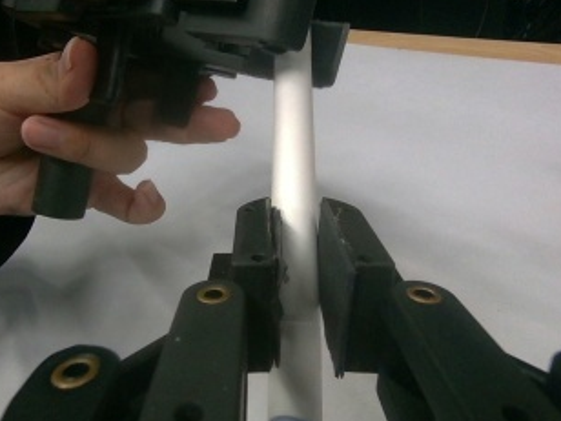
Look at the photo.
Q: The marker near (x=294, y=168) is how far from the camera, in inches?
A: About 4 in.
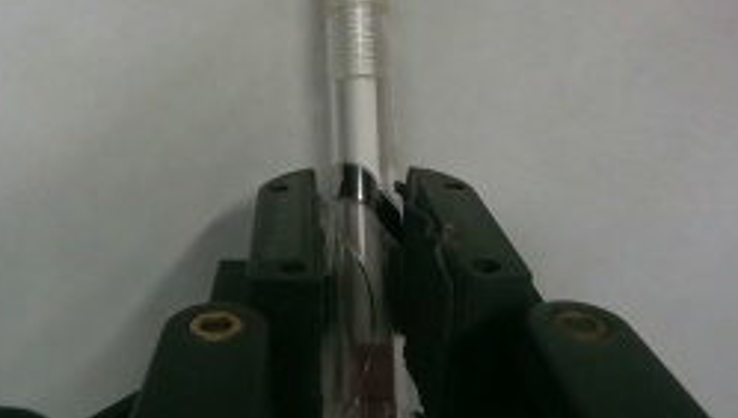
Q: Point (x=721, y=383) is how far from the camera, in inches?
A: About 4 in.
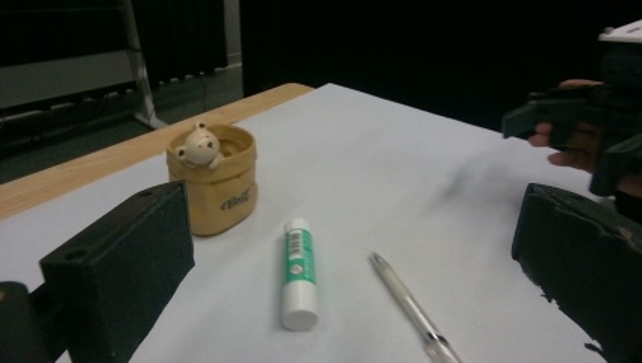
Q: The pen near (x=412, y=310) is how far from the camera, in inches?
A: About 10 in.
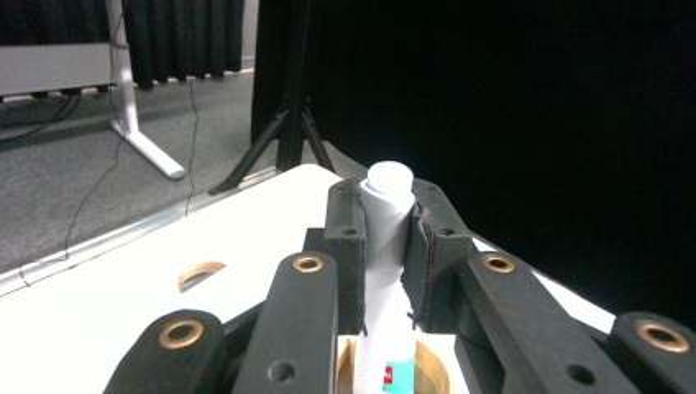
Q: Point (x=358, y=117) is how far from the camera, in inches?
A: About 46 in.
